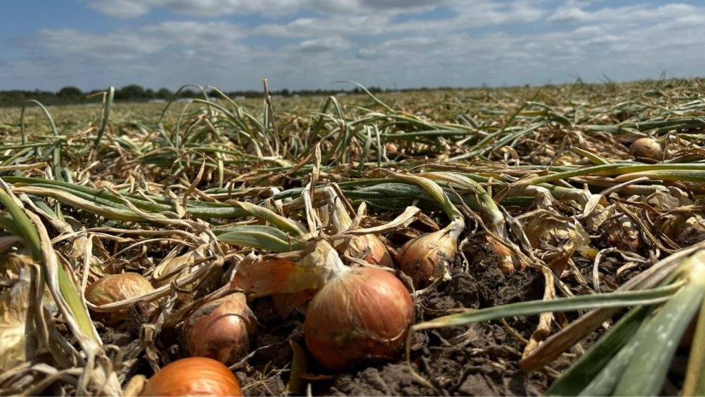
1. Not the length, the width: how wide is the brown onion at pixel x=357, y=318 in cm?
approx. 7.5 centimetres
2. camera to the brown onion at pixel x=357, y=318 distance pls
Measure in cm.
approx. 47.8 centimetres
